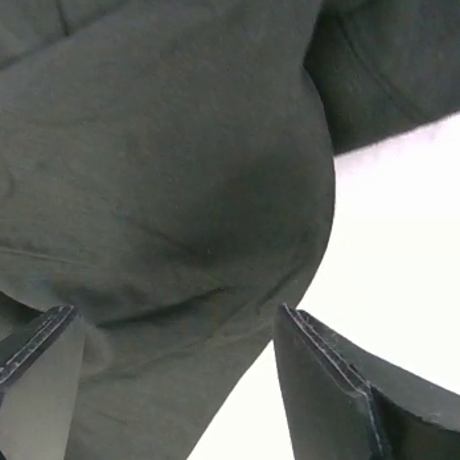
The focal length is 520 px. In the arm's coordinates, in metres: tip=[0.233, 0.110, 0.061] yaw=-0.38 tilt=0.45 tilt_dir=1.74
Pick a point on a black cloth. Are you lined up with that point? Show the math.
Black cloth: pixel (99, 122)
Where the gripper would land: (187, 270)
Offset right in the image: about -0.027 m
Offset up in the image: about 0.048 m
Image right, in the arm's axes = (cos(yaw), sin(yaw)) = (cos(-0.38), sin(-0.38)) = (0.929, -0.371)
Image up, in the arm's axes = (-sin(yaw), cos(yaw)) = (0.371, 0.929)
Move = offset right * image right + offset up * image up = -0.027 * (0.929, -0.371) + 0.048 * (0.371, 0.929) = (-0.007, 0.055) m
Target = tip + move = (0.233, 0.110) + (-0.007, 0.055) = (0.226, 0.165) m
Distance to move = sqrt((-0.007)^2 + 0.055^2) = 0.055 m
Lined up (within 0.02 m)? 0.055 >= 0.02, so no
